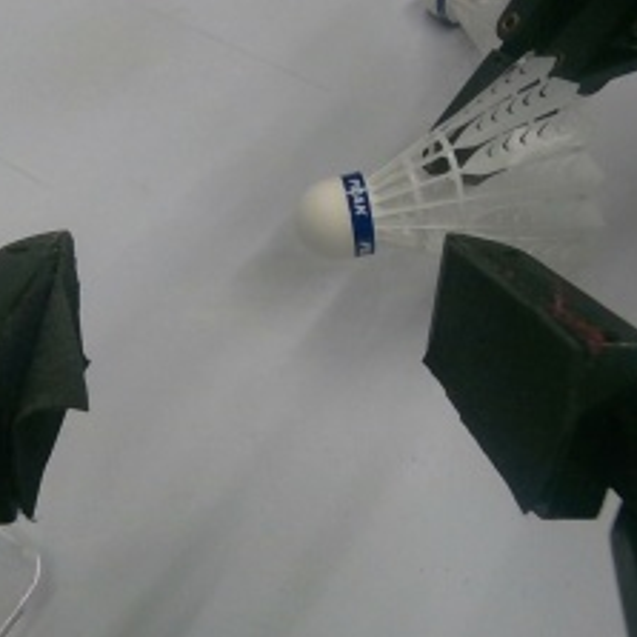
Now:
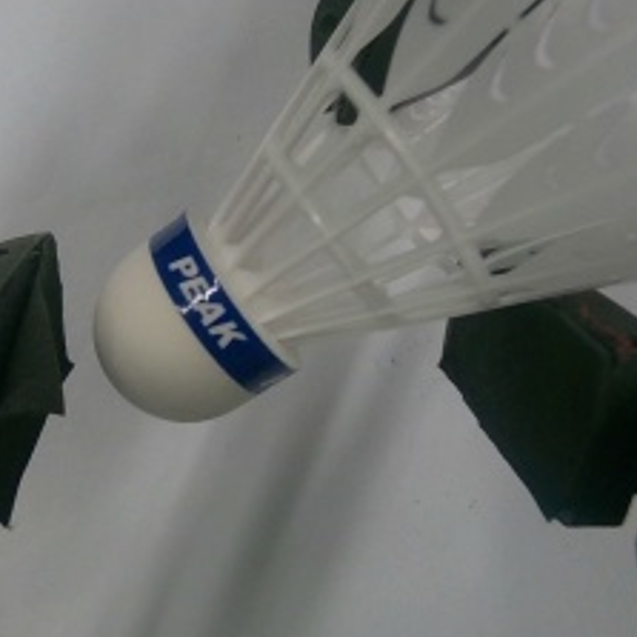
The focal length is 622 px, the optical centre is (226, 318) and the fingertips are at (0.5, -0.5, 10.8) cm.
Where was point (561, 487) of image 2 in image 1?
[505, 455]
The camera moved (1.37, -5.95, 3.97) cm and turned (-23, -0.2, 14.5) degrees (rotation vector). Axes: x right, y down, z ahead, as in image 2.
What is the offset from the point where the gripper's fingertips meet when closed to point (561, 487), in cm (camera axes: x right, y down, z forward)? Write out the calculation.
Match in image 1: (505, 455)
Lens distortion: small
Without the rotation = (505, 455) rotated by (23, 0.2, -14.5) degrees = (506, 128)
Parallax in y = 128 - 487 = -359 px
Pixels from centre = 128 - 318 = -190 px
Depth = (focal length × move down - pixels from centre × move ahead) / parallax = (622 × (-5.95) - (-190) × 3.97) / (-359) = (-3700.9 - (-754.3)) / (-359) = -2946.6 / (-359) = 8.2 cm
Right of the camera = (x - centre x) × depth / focal length = (561 - 226) × 8.2 / 622 = 4.4 cm
Down from the camera = (y - centre y) × depth / focal length = (487 - 318) × 8.2 / 622 = 2.2 cm
Offset = (right, down, depth) - fingertips = (4.4, 2.2, 8.2) - (0.5, -0.5, 10.8) = (3.9, 2.7, -2.6) cm
Is that point where the fingertips would close? no
